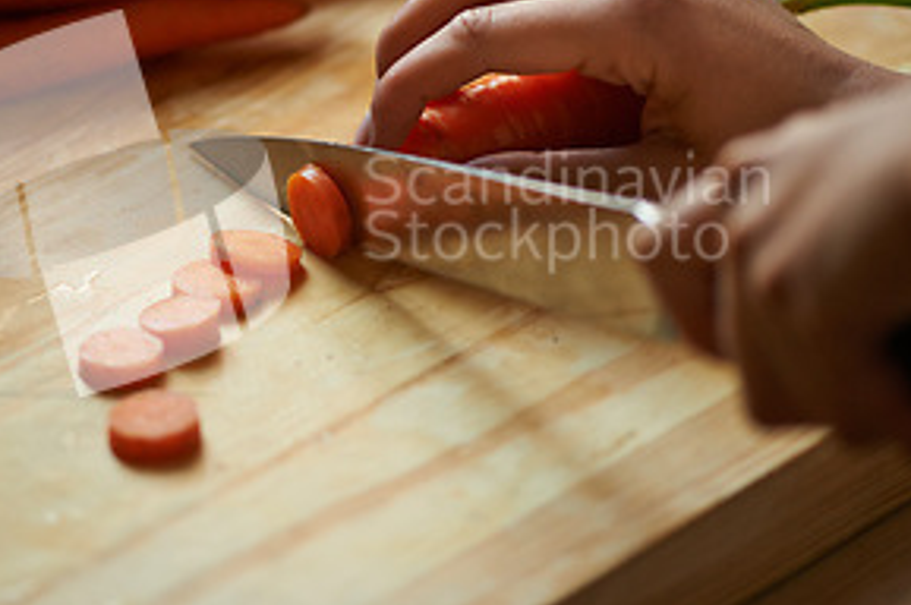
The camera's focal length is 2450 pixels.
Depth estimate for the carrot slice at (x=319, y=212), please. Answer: 29.2 in
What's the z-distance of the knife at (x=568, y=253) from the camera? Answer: 27.0 in
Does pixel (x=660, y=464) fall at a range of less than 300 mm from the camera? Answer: no
